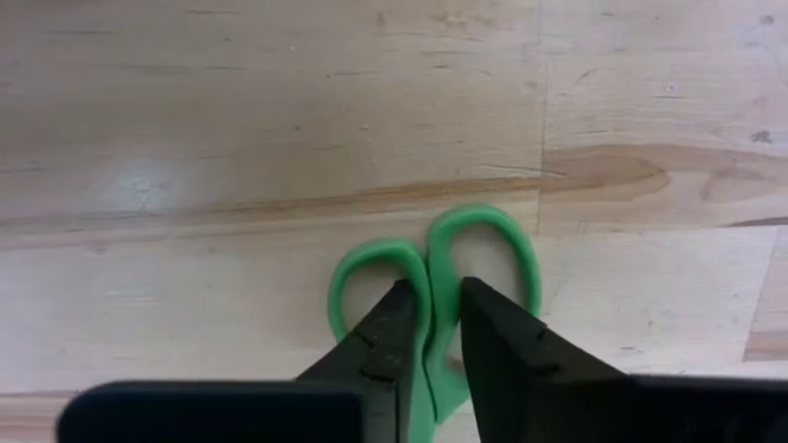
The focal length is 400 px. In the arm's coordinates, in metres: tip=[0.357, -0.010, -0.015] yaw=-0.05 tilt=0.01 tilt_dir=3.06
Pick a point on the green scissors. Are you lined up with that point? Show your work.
Green scissors: pixel (434, 289)
Where the gripper would land: (434, 295)
Gap right in the picture ~ 0.000 m
Gap up in the picture ~ 0.003 m
Picture right, in the arm's axes = (cos(yaw), sin(yaw)) = (cos(-0.05), sin(-0.05)) = (0.999, -0.050)
Picture up, in the arm's axes = (-sin(yaw), cos(yaw)) = (0.050, 0.999)
Move = gap right * picture right + gap up * picture up = 0.000 * (0.999, -0.050) + 0.003 * (0.050, 0.999) = (0.000, 0.003) m
Goal = tip + move = (0.357, -0.010) + (0.000, 0.003) = (0.357, -0.007) m
Length of the move = sqrt(0.000**2 + 0.003**2) = 0.003 m
Lined up (within 0.02 m)? 0.003 < 0.02, so yes
